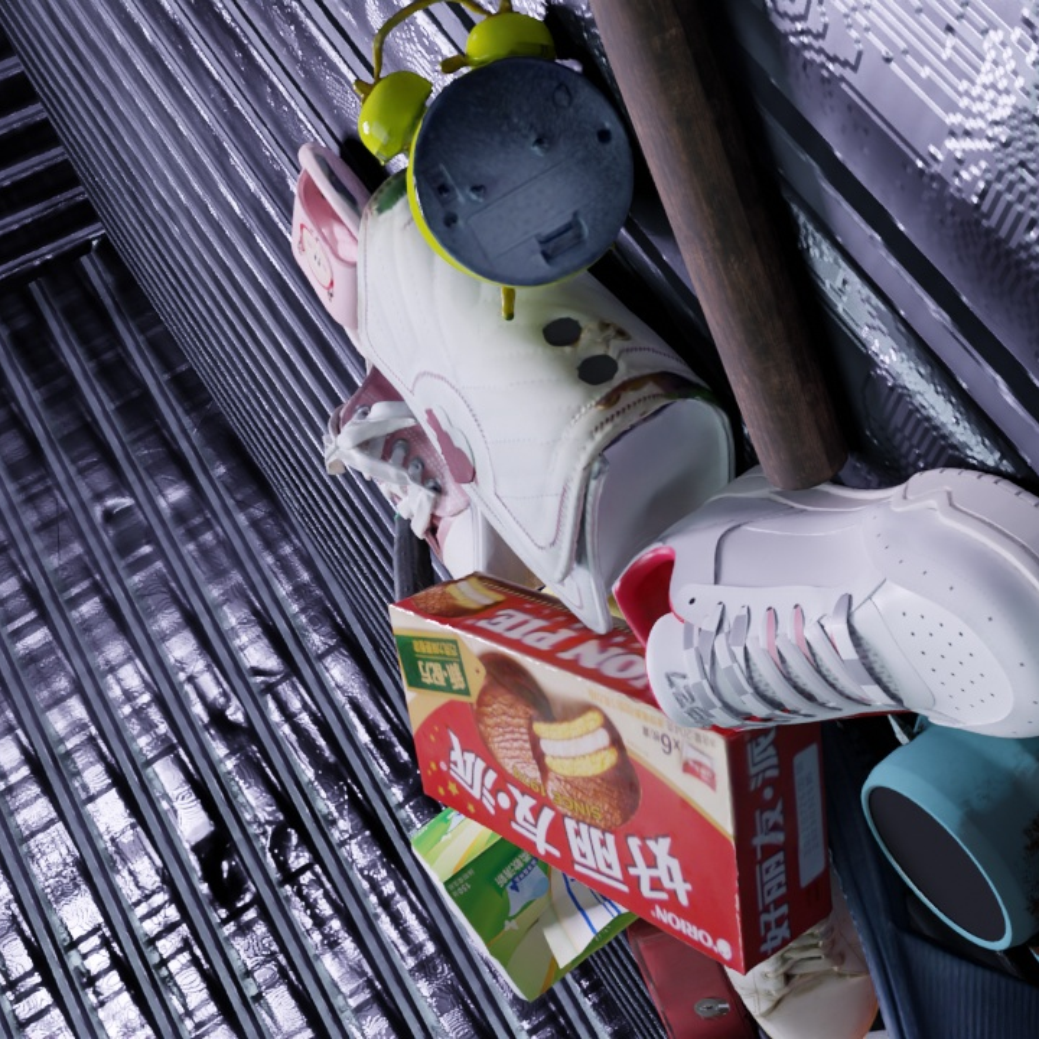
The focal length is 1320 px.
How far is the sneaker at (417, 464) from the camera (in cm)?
76.3
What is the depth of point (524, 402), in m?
0.555
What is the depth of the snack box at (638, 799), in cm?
61.9
